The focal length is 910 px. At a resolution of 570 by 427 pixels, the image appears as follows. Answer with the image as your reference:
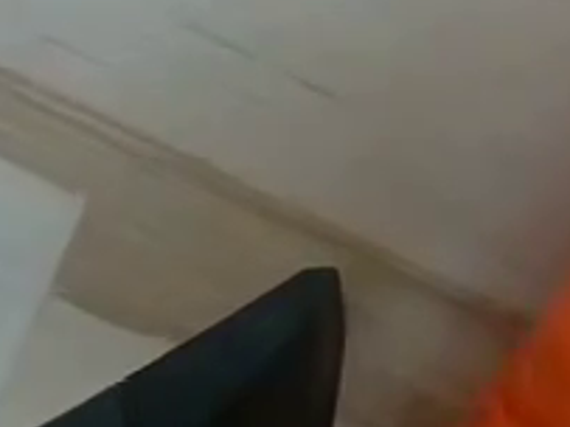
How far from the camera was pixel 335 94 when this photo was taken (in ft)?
0.352

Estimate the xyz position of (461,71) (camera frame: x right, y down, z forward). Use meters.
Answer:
(0.020, -0.016, 0.102)

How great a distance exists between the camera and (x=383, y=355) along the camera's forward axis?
0.378ft

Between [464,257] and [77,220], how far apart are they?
48 millimetres

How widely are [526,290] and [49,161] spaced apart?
59mm

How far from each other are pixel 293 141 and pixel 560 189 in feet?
0.104

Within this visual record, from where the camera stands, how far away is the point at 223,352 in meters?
0.086

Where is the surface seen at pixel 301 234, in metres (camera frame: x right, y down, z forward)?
(0.003, 0.002, 0.114)

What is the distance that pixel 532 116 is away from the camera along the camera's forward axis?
0.332 ft

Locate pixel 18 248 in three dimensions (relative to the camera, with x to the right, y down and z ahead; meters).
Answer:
(-0.031, 0.004, 0.125)

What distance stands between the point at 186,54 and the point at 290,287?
30 millimetres

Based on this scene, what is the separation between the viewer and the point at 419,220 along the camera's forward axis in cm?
10.9

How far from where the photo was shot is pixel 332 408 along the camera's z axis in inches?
4.03

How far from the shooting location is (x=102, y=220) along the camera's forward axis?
0.395ft

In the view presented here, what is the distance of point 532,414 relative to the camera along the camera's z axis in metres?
0.079

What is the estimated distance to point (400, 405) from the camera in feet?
0.383

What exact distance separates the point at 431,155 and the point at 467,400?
1.24 inches
